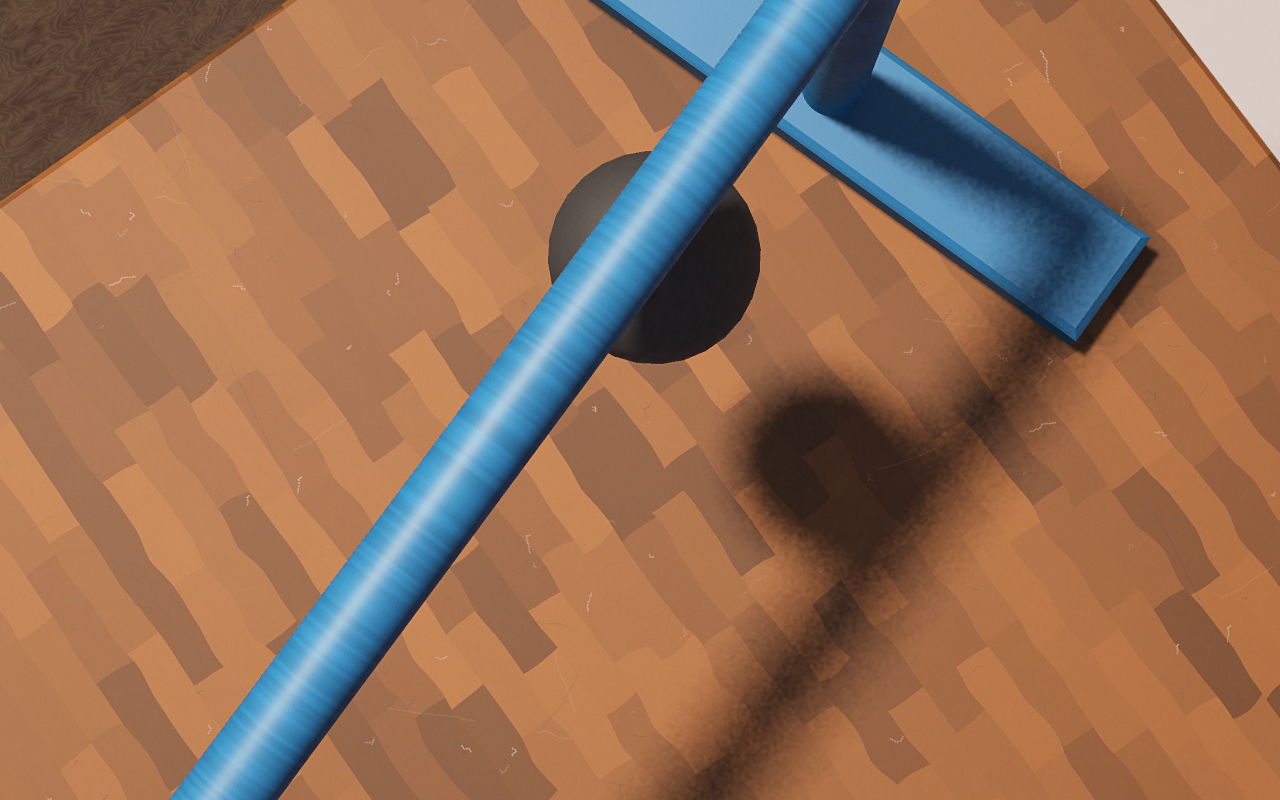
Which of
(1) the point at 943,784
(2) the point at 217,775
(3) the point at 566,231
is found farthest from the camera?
(1) the point at 943,784

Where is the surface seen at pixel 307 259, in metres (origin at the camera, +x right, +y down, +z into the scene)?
(-0.078, -0.033, 0.587)

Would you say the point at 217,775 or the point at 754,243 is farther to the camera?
the point at 754,243

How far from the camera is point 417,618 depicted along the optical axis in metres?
0.579

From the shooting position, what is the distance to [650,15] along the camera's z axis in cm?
58.1

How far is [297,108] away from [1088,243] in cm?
18.8

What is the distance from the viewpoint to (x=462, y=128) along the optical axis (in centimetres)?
59.0

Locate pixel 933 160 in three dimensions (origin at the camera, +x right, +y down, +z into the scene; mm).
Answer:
(68, -55, 577)

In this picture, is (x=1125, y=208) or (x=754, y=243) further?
(x=1125, y=208)

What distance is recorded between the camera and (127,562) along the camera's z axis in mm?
580

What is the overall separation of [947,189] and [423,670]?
164mm

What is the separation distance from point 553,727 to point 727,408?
3.31 inches

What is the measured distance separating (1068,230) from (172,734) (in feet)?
0.777

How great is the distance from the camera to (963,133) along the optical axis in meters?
0.578

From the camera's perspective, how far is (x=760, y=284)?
0.587 m

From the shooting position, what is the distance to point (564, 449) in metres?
0.583

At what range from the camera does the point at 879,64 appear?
0.580 m

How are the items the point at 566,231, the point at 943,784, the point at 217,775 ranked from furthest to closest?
the point at 943,784, the point at 566,231, the point at 217,775

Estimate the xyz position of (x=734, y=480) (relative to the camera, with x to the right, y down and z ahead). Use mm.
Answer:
(22, 19, 582)

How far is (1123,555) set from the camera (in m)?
0.580

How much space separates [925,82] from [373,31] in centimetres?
13.1

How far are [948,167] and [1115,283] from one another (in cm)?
4.7
